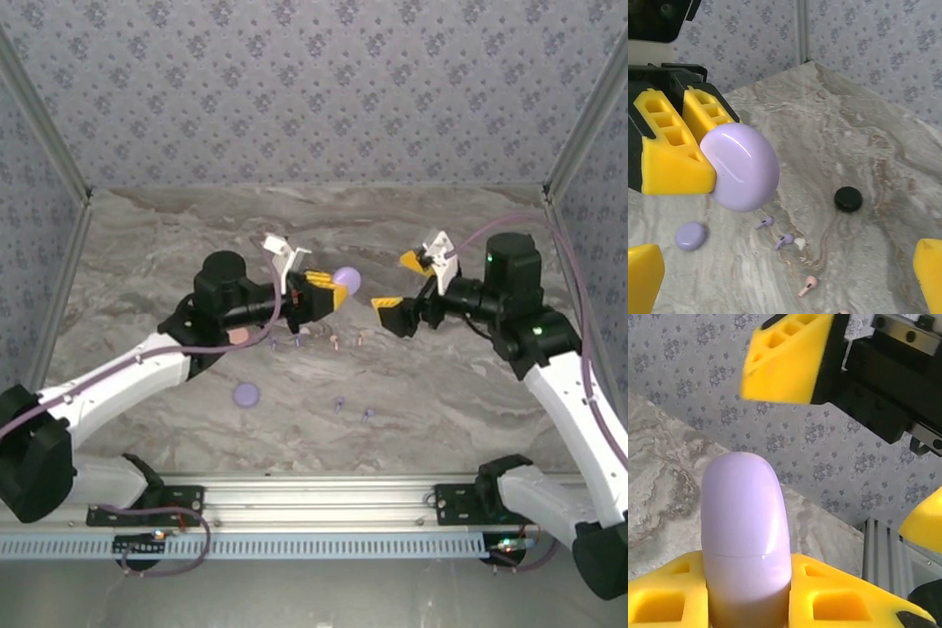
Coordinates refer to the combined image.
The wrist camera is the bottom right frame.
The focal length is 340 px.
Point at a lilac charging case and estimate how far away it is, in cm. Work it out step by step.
Position in the image: (747, 543)
Opposite edges: (702, 550), (790, 546)
Size in the image = sqrt((790 - 702)**2 + (550 - 546)**2) = 88 px
Physical size ~ 1.9 cm
Distance = focal length * physical size / size in the image = 340 * 1.9 / 88 = 7.3 cm
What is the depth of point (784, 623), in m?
0.074
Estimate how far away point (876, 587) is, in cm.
7.0
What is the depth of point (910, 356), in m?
0.183
